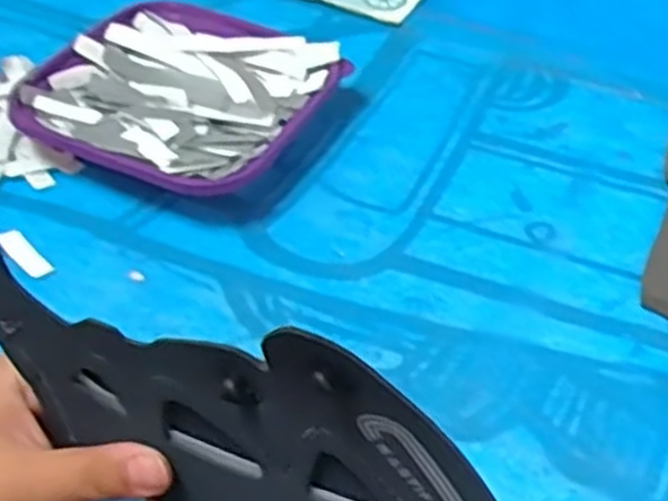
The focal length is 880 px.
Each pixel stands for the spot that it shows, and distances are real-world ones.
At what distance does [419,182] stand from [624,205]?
14.3cm

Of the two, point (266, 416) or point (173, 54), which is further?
point (173, 54)

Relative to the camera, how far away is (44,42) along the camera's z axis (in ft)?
2.394

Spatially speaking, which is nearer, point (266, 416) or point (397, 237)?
point (266, 416)

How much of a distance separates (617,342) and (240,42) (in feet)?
1.169

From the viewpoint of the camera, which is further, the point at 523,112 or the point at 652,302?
the point at 523,112

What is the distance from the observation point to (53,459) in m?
0.306

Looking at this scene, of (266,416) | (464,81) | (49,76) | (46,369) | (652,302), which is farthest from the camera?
(464,81)

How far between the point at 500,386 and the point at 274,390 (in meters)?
0.254

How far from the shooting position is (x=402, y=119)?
666mm

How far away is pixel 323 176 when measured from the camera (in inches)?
24.08

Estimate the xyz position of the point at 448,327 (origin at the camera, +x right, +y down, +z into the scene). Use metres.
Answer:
(0.068, 0.046, 0.518)

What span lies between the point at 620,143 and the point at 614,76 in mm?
100

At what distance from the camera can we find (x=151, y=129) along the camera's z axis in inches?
23.50

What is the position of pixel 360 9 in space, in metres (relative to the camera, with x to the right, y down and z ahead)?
(0.024, -0.219, 0.798)

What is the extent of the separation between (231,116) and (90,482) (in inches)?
14.32

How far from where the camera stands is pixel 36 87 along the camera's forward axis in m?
0.613

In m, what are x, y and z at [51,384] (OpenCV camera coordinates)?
(-0.097, 0.046, 0.309)

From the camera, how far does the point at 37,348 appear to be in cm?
30.1

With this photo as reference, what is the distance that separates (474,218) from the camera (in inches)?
23.24

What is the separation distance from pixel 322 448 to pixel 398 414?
0.037 metres

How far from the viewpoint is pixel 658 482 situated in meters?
0.444

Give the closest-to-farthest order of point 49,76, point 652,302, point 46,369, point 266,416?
point 266,416 → point 46,369 → point 652,302 → point 49,76
